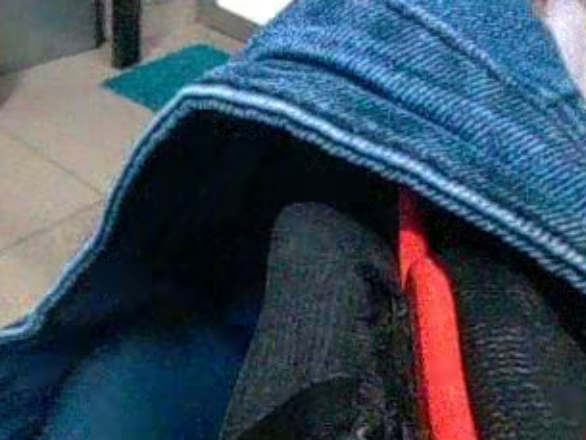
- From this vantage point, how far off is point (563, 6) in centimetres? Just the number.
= 62.3
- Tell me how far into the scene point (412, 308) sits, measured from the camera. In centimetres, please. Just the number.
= 6.9
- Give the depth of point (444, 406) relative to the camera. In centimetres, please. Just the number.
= 6.9
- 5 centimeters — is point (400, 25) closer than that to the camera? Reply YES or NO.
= NO
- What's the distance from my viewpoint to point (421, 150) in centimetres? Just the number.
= 8.1
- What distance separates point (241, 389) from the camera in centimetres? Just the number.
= 6.7
